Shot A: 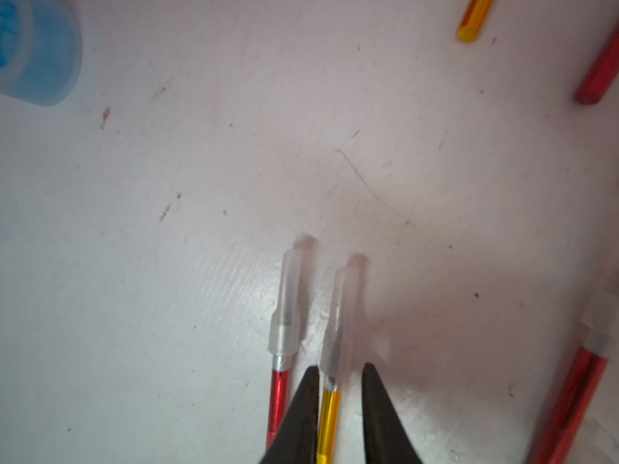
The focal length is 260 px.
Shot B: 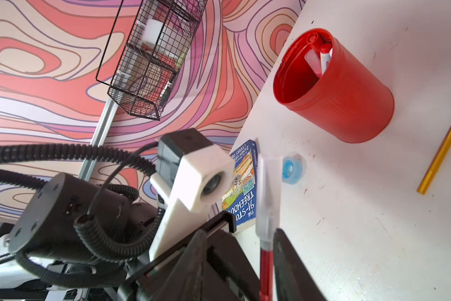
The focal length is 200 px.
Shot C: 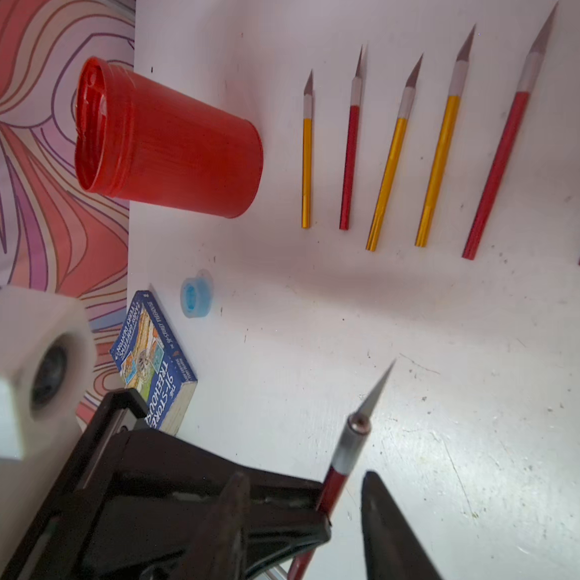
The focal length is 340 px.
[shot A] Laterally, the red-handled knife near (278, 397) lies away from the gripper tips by 3 cm left.
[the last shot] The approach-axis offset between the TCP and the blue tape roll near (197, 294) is 33 cm.
